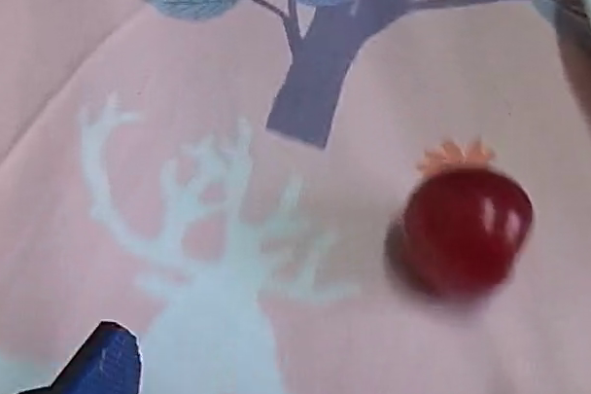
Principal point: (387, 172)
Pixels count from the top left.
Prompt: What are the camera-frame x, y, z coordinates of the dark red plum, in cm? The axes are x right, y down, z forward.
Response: (2.4, 2.0, 16.9)

